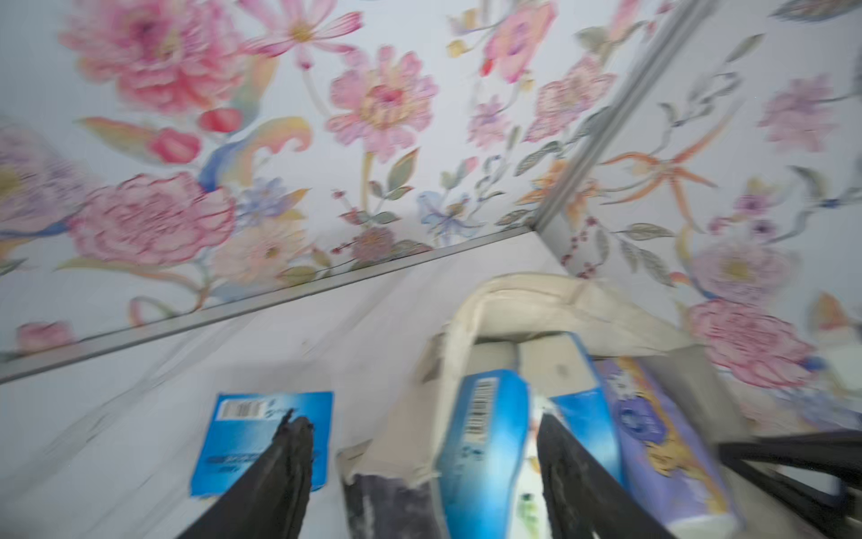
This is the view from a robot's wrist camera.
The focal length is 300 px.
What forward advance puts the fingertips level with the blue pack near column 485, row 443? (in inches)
2.8 inches more.
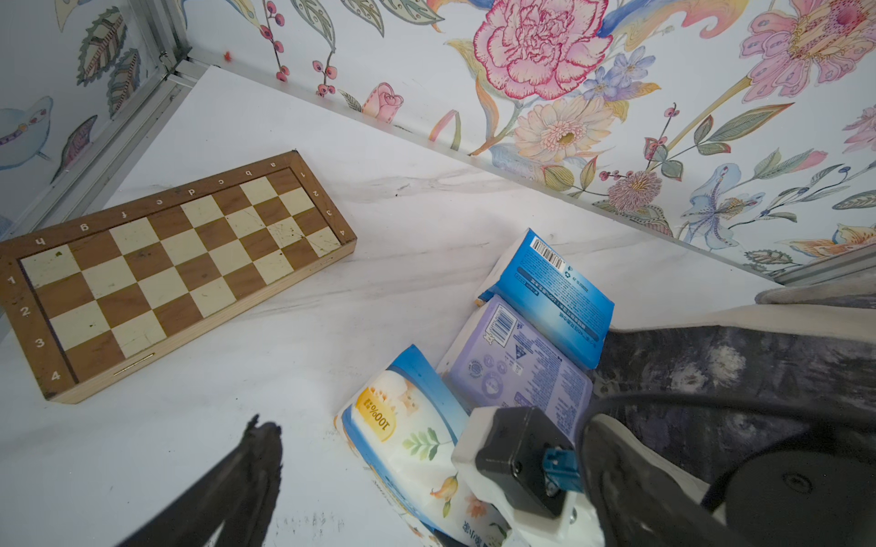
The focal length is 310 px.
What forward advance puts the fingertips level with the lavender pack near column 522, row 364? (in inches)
6.4 inches more.
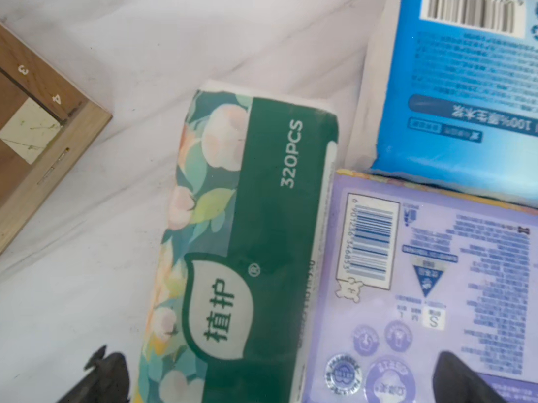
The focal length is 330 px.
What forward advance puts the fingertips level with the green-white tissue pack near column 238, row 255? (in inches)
1.0 inches more.
